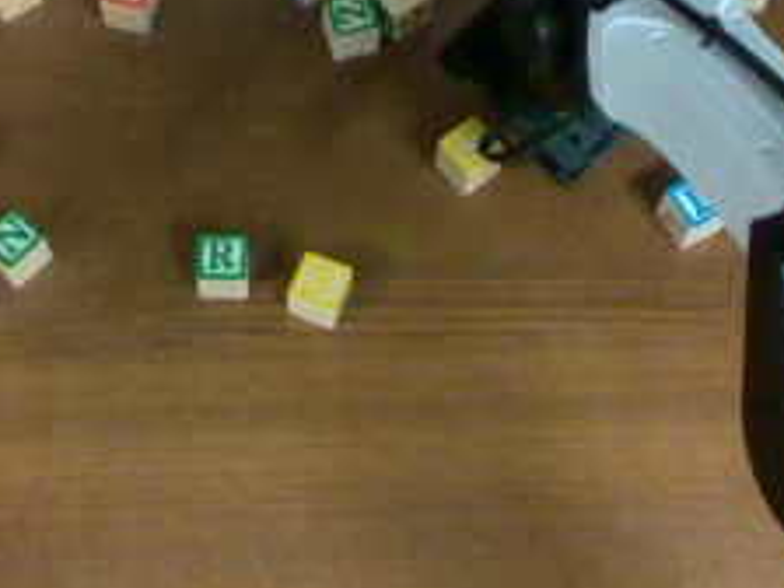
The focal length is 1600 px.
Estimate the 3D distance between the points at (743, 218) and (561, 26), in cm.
15.2
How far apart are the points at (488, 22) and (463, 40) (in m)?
0.017
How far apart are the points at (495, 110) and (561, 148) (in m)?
0.044
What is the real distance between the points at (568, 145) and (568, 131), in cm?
0.8
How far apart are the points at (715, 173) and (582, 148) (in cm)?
26.8
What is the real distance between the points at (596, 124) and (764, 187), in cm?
32.1
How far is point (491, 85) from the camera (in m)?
0.899
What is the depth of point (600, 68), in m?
0.706
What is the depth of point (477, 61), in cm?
90.0
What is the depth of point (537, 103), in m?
0.855
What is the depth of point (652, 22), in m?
0.675
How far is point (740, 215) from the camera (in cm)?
61.7
